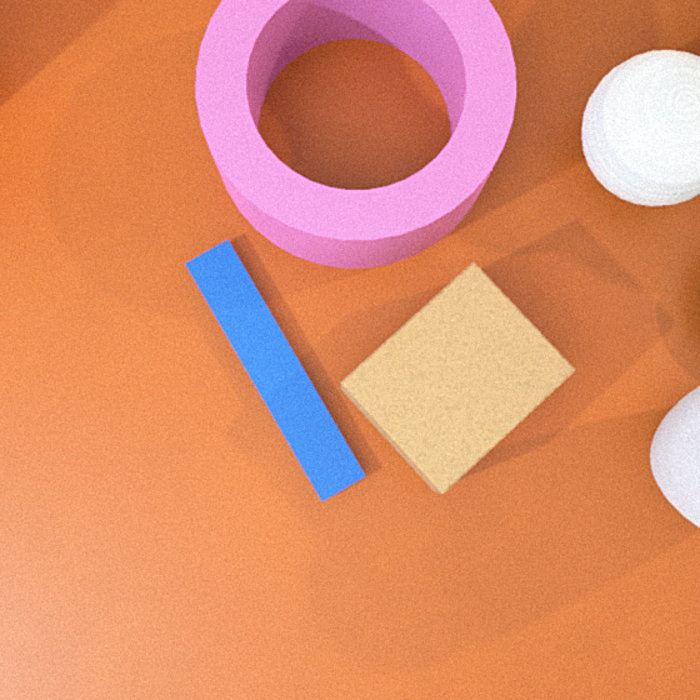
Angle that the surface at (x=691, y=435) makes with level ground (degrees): 88
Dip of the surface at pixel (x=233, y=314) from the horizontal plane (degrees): 0
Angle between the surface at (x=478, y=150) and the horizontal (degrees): 0
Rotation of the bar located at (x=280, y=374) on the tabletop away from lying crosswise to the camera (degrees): 60
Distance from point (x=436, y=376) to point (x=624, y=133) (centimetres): 10.6
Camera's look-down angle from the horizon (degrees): 83
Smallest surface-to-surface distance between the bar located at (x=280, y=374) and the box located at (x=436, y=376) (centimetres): 0.8
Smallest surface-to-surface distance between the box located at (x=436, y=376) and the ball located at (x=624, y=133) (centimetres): 5.8
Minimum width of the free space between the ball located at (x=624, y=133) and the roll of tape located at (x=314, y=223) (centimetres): 2.9
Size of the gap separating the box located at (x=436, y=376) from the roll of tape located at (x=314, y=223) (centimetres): 1.7
